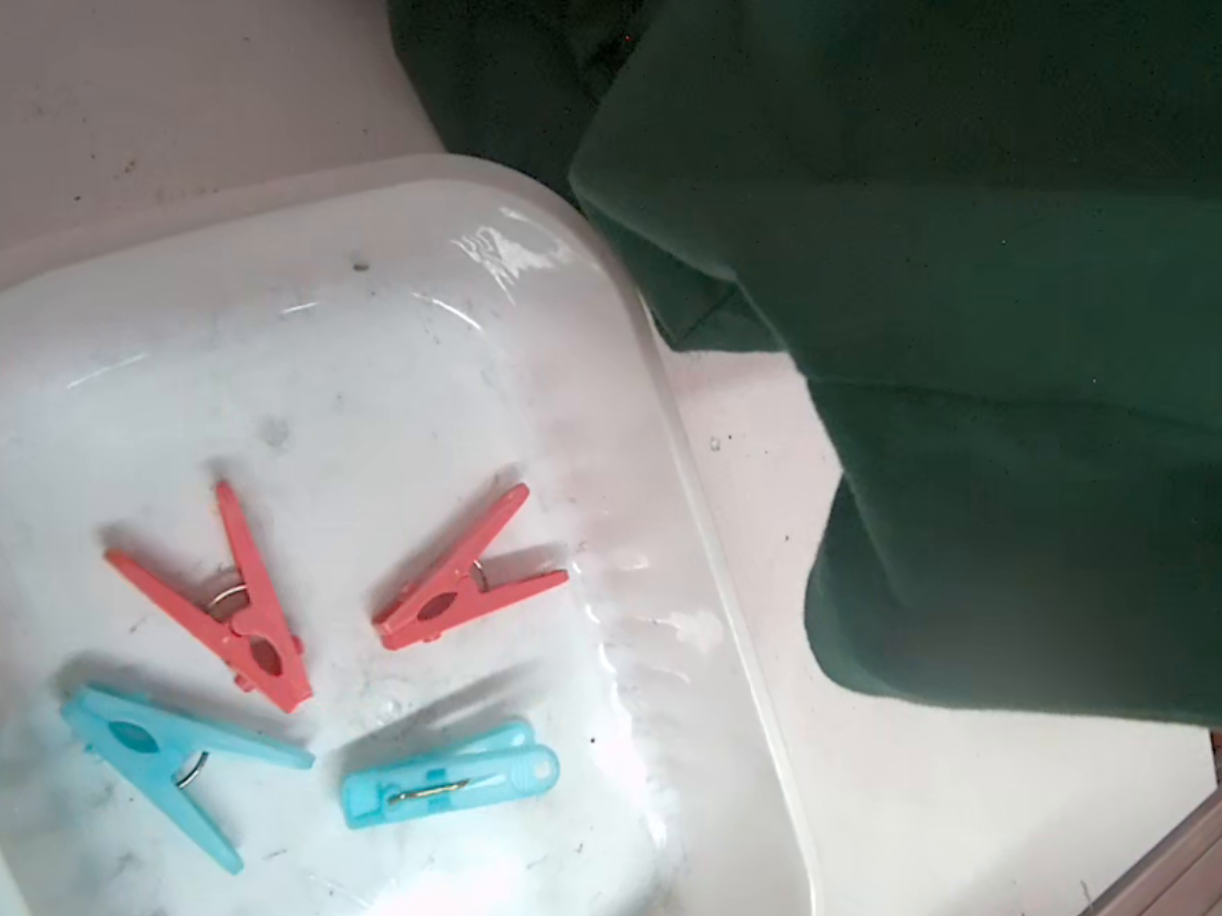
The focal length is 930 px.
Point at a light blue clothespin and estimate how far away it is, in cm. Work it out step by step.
Position in the image: (500, 766)
Opposite edges: (341, 797), (554, 753)
Apparent span = √((554 - 341)² + (797 - 753)²) = 217 px
Real span ≈ 5.7 cm
Depth = focal length × real span / apparent span = 930 × 5.7 / 217 = 24.4 cm
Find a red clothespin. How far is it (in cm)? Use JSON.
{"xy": [252, 639], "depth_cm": 23.9}
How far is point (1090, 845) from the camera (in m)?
0.446
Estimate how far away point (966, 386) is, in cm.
13.6
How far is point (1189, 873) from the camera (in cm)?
49.2
